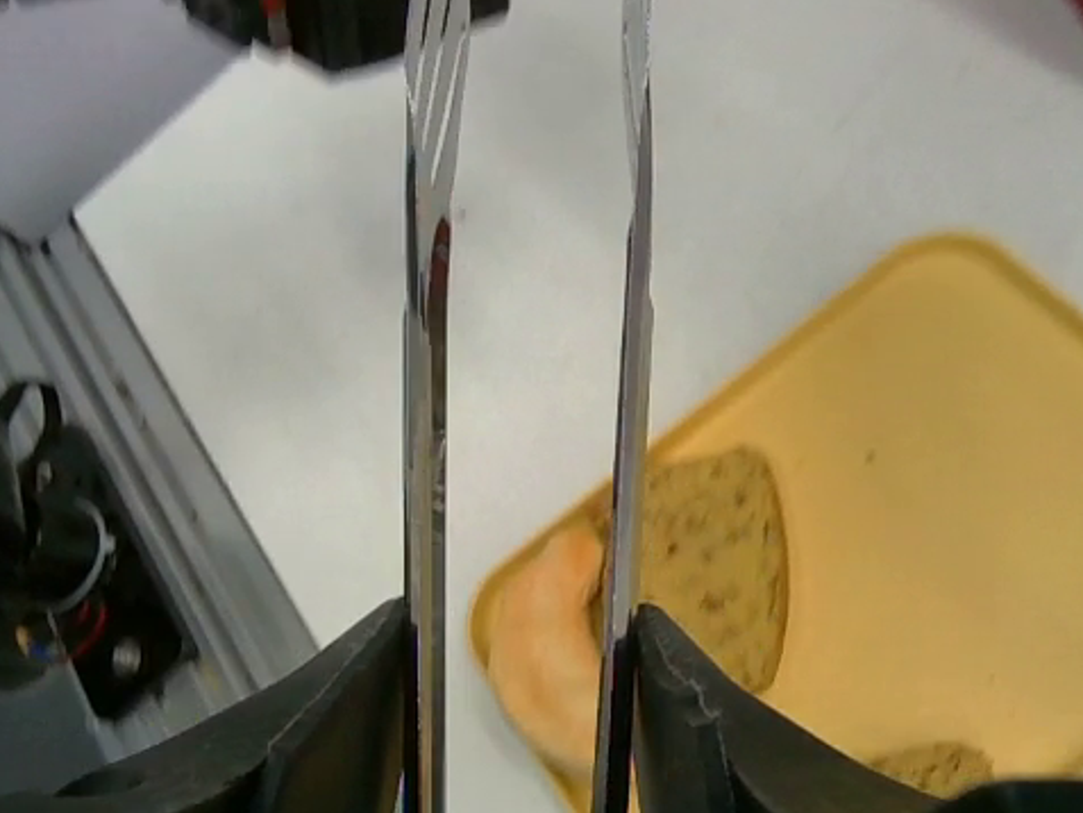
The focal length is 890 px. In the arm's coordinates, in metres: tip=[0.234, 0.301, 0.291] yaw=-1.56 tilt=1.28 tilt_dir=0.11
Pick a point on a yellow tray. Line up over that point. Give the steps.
Yellow tray: pixel (1036, 548)
Going straight down, the gripper lands at: (746, 776)
Gap right in the image ≈ 0.127 m
Gap up in the image ≈ 0.088 m
Image right, in the arm's axes = (cos(yaw), sin(yaw)) = (cos(-1.56), sin(-1.56)) = (0.011, -1.000)
Image up, in the arm's axes = (-sin(yaw), cos(yaw)) = (1.000, 0.011)
Move = gap right × image right + gap up × image up = 0.127 × (0.011, -1.000) + 0.088 × (1.000, 0.011) = (0.089, -0.126) m
Target = tip + move = (0.234, 0.301) + (0.089, -0.126) = (0.323, 0.175) m
Distance to move = √(0.089² + (-0.126)²) = 0.154 m
Lined up before moving (within 0.02 m)? 0.154 ≥ 0.02, so no
